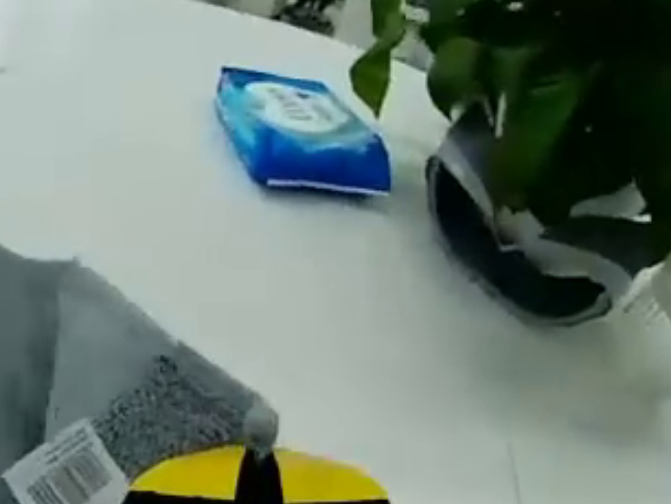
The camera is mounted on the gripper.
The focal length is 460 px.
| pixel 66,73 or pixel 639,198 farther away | Pixel 66,73. |
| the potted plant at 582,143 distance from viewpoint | 21.4 cm. |
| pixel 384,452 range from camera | 18.4 cm. |
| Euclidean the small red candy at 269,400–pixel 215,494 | Can't see any small red candy. |
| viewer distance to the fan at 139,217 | Fan not found. |
